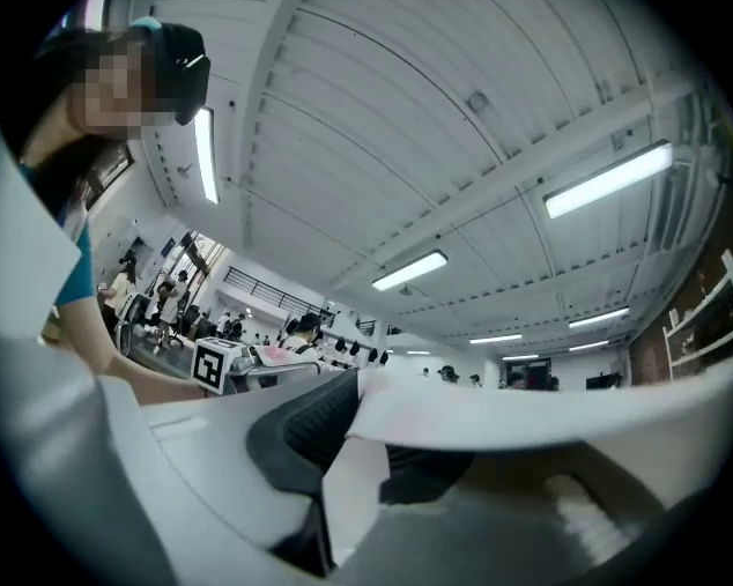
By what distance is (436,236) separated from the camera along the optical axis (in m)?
1.88

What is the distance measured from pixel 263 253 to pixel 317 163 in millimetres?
2420

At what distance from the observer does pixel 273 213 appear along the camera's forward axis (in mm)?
2177

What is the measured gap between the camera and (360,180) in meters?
1.51

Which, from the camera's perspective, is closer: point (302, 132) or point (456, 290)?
point (302, 132)

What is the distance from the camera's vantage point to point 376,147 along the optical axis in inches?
46.37

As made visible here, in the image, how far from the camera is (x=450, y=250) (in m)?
2.00

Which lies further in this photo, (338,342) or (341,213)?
(338,342)

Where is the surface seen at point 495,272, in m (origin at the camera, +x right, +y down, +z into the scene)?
(1.773, -0.274, 2.074)

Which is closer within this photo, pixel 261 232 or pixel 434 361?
pixel 261 232

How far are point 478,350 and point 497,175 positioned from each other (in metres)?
4.11

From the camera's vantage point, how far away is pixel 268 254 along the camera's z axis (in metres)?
3.24

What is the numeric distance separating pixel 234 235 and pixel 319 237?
158.1cm

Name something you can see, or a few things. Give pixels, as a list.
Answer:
- tablecloth (517, 412)

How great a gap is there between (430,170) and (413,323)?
11.499ft

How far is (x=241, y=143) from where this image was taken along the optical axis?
103.3 centimetres

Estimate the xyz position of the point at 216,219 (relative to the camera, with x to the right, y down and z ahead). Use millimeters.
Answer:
(-2434, -1177, 2186)

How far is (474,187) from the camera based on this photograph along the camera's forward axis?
118.0 cm
